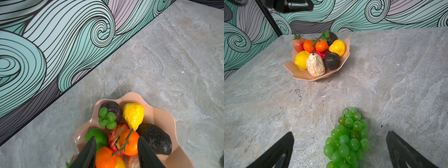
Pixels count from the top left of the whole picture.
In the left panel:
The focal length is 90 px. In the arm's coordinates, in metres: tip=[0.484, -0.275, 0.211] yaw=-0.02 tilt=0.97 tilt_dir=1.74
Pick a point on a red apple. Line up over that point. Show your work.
Red apple: at (114, 134)
Where the gripper would land: (128, 140)
Gap right in the picture ≈ -0.034 m
Gap up in the picture ≈ 0.010 m
Picture right, in the arm's axes = (cos(yaw), sin(yaw)) = (cos(-0.02), sin(-0.02)) = (1.000, -0.020)
Picture up, in the arm's axes = (-sin(yaw), cos(yaw)) = (0.020, 1.000)
Move = gap right × picture right + gap up × picture up = -0.034 × (1.000, -0.020) + 0.010 × (0.020, 1.000) = (-0.034, 0.011) m
Goal = tip + move = (0.484, -0.275) + (-0.034, 0.011) = (0.450, -0.264) m
Length of the move = √((-0.034)² + 0.011²) = 0.036 m
Lined up already (within 0.02 m)? 0.036 ≥ 0.02, so no
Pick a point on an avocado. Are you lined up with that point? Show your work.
Avocado: at (155, 138)
Where the gripper would land: (128, 140)
Gap right in the picture ≈ 0.051 m
Gap up in the picture ≈ 0.002 m
Picture right, in the arm's axes = (cos(yaw), sin(yaw)) = (cos(-0.02), sin(-0.02)) = (1.000, -0.020)
Picture up, in the arm's axes = (-sin(yaw), cos(yaw)) = (0.020, 1.000)
Move = gap right × picture right + gap up × picture up = 0.051 × (1.000, -0.020) + 0.002 × (0.020, 1.000) = (0.051, 0.001) m
Goal = tip + move = (0.484, -0.275) + (0.051, 0.001) = (0.535, -0.274) m
Length of the move = √(0.051² + 0.001²) = 0.051 m
Lined up (within 0.02 m)? 0.051 ≥ 0.02, so no
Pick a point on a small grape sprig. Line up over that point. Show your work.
Small grape sprig: at (107, 118)
Where the gripper would land: (128, 140)
Gap right in the picture ≈ -0.045 m
Gap up in the picture ≈ 0.039 m
Picture right, in the arm's axes = (cos(yaw), sin(yaw)) = (cos(-0.02), sin(-0.02)) = (1.000, -0.020)
Picture up, in the arm's axes = (-sin(yaw), cos(yaw)) = (0.020, 1.000)
Move = gap right × picture right + gap up × picture up = -0.045 × (1.000, -0.020) + 0.039 × (0.020, 1.000) = (-0.044, 0.040) m
Goal = tip + move = (0.484, -0.275) + (-0.044, 0.040) = (0.440, -0.235) m
Length of the move = √((-0.044)² + 0.040²) = 0.059 m
Lined up already (within 0.02 m)? 0.059 ≥ 0.02, so no
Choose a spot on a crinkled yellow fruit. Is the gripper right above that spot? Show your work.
Crinkled yellow fruit: at (133, 114)
Where the gripper would land: (128, 140)
Gap right in the picture ≈ 0.012 m
Gap up in the picture ≈ 0.047 m
Picture right, in the arm's axes = (cos(yaw), sin(yaw)) = (cos(-0.02), sin(-0.02)) = (1.000, -0.020)
Picture up, in the arm's axes = (-sin(yaw), cos(yaw)) = (0.020, 1.000)
Move = gap right × picture right + gap up × picture up = 0.012 × (1.000, -0.020) + 0.047 × (0.020, 1.000) = (0.013, 0.047) m
Goal = tip + move = (0.484, -0.275) + (0.013, 0.047) = (0.497, -0.228) m
Length of the move = √(0.013² + 0.047²) = 0.049 m
Lined up (within 0.02 m)? 0.049 ≥ 0.02, so no
